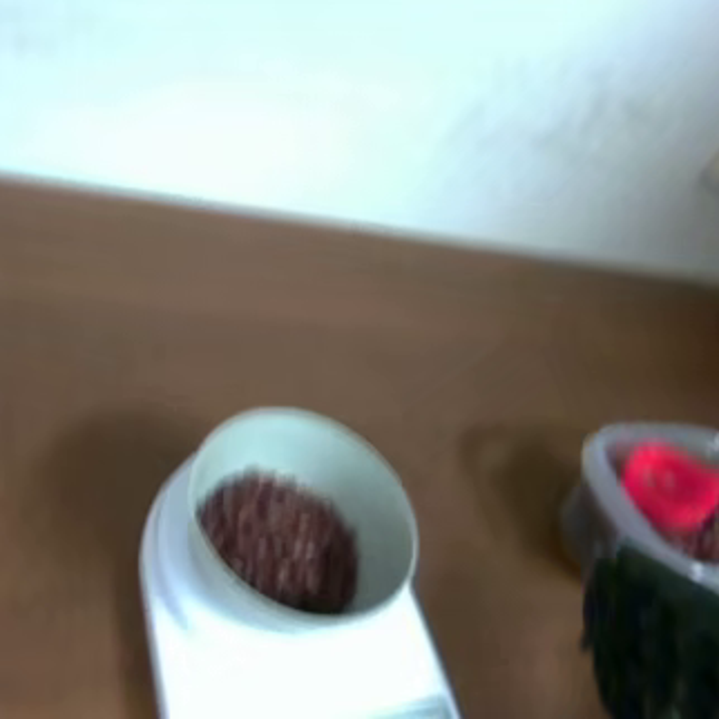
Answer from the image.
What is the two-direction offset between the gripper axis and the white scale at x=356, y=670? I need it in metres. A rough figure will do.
Right by 0.05 m; down by 0.25 m
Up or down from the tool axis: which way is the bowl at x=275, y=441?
Down
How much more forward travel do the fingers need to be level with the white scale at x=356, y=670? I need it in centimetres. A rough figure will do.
18 cm
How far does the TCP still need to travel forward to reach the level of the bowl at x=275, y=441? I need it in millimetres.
262 mm
